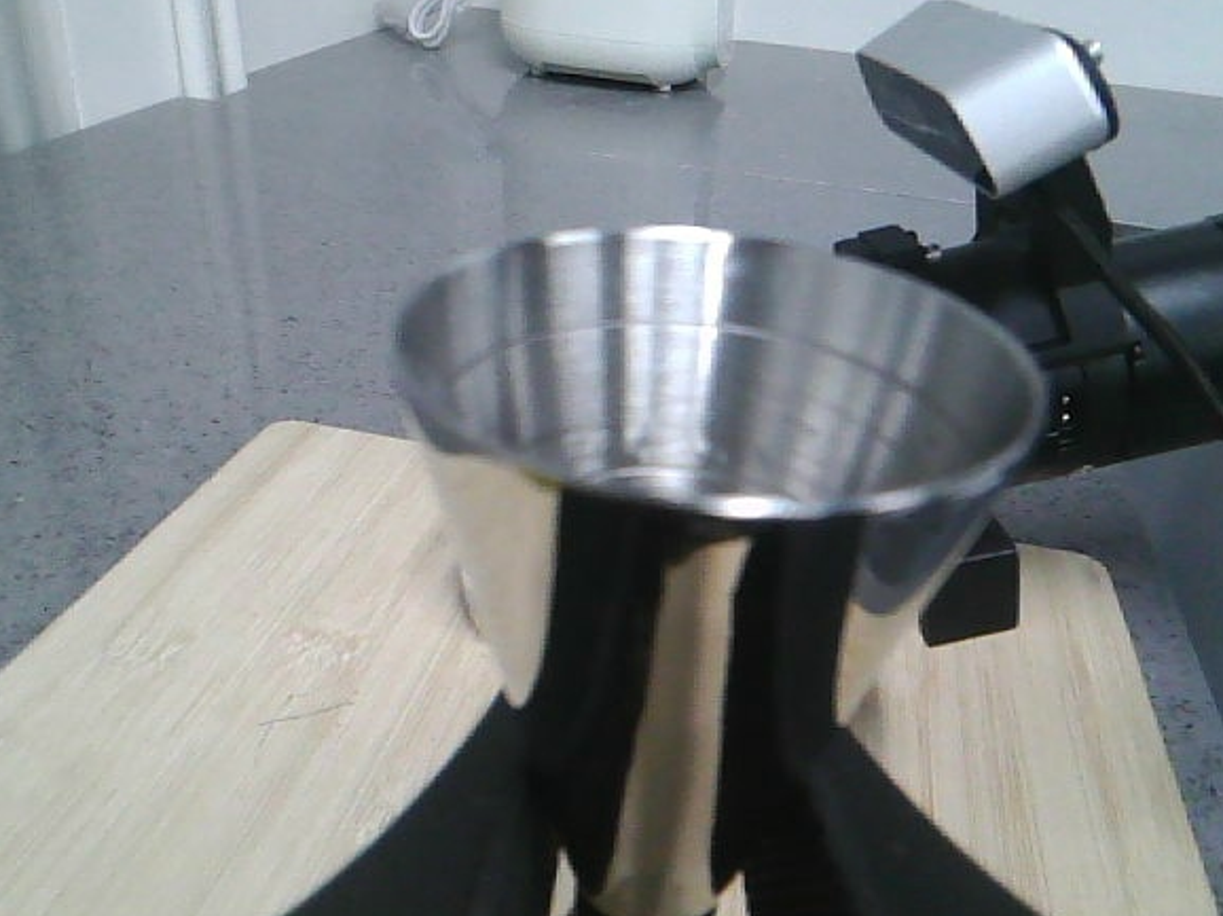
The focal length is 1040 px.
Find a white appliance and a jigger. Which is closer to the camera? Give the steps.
White appliance: at (656, 30), depth ≈ 90.9 cm
Jigger: at (724, 451), depth ≈ 9.9 cm
Comparison: 9.9 < 90.9
Closer to the camera: jigger
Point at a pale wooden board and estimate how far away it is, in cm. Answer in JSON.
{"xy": [225, 718], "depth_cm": 24.4}
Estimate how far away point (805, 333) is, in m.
0.10
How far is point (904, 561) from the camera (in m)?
0.07
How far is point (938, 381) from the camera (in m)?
0.09
